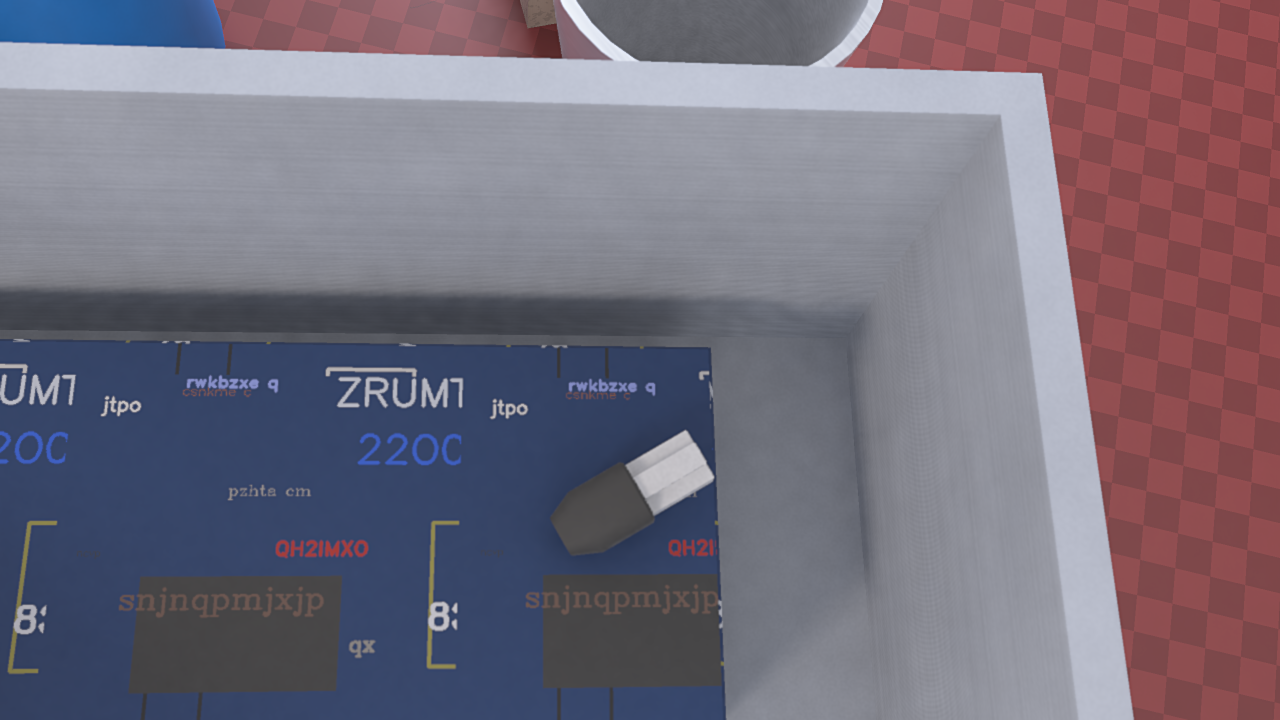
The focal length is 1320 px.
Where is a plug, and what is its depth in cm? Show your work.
Location: (629, 496)
Endpoints: (560, 537), (701, 454)
Apparent size = √((701 − 560)² + (537 − 454)²) = 164 px
Actual size ≈ 3.4 cm
Distance from the camera = focal length × actual size / apparent size = 1320 × 3.4 / 164 = 27.4 cm
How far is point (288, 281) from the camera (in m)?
0.30
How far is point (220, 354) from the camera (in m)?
0.29
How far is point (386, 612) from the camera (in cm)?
27.5
